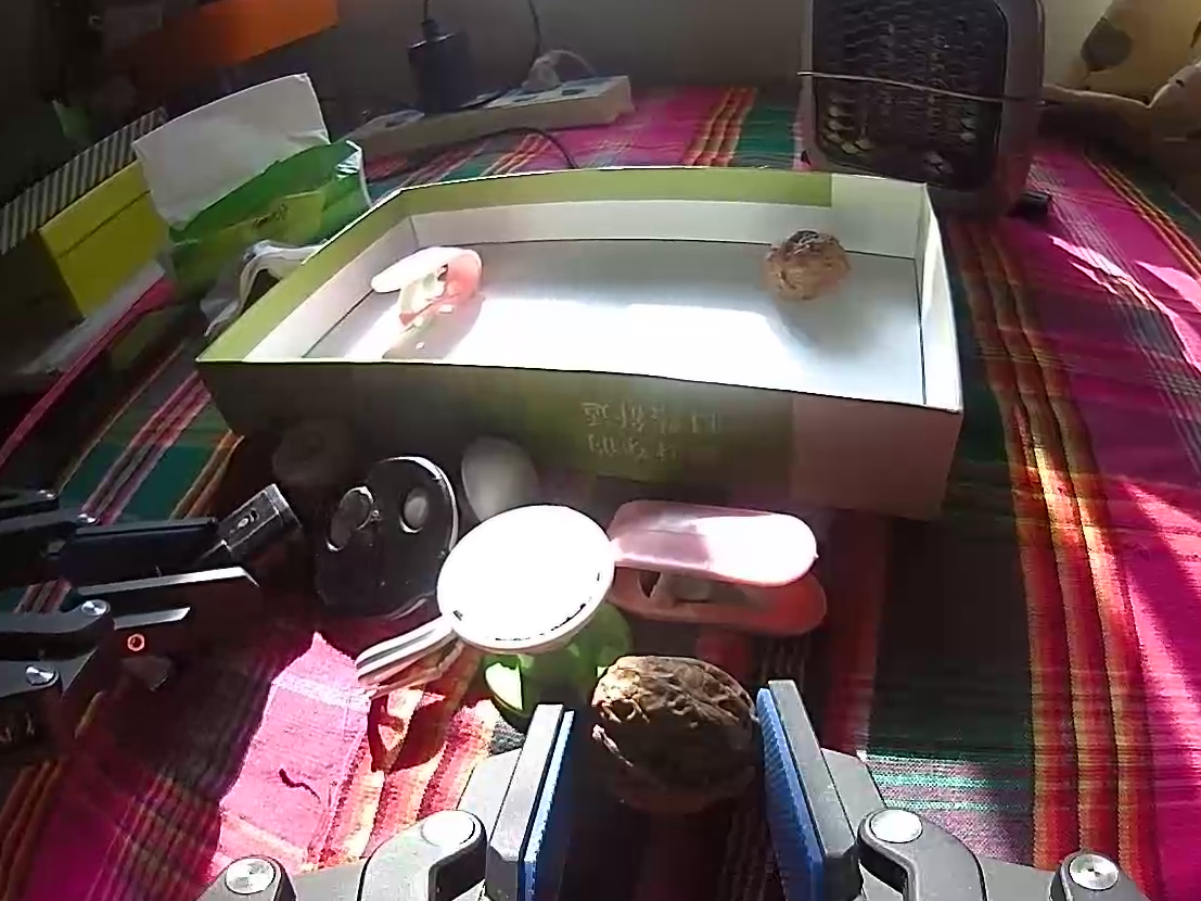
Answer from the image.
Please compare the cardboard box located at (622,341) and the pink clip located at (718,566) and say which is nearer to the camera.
pink clip
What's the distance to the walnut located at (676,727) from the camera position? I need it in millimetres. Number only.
105
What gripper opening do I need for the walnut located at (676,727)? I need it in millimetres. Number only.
27
